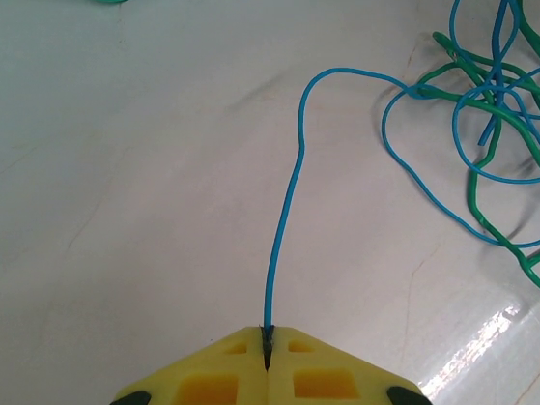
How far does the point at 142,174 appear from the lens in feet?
0.570

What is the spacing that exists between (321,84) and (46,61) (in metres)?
0.136

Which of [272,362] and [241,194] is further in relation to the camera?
[241,194]

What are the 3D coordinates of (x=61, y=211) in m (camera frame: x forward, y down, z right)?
(0.167, 0.004, -0.093)

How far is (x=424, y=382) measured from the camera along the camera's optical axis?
160 mm

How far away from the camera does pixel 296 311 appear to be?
0.536ft

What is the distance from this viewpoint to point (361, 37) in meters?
0.199

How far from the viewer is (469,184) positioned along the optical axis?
0.182 metres

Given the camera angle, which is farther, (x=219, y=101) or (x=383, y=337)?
(x=219, y=101)

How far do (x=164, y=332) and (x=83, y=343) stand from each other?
3.4 cm

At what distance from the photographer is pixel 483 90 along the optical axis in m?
0.188

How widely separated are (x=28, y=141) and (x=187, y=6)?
0.104 m

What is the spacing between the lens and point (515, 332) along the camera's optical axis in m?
0.168

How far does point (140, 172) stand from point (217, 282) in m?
0.062

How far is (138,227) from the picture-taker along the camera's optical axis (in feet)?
0.550

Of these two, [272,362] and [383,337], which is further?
[383,337]

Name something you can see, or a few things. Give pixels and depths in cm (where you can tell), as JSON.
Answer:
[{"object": "green cable", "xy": [476, 208]}, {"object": "table", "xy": [99, 169], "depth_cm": 17.3}, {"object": "blue cable", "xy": [284, 217]}]

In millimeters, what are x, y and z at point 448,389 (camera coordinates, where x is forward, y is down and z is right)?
(160, 79, 76)
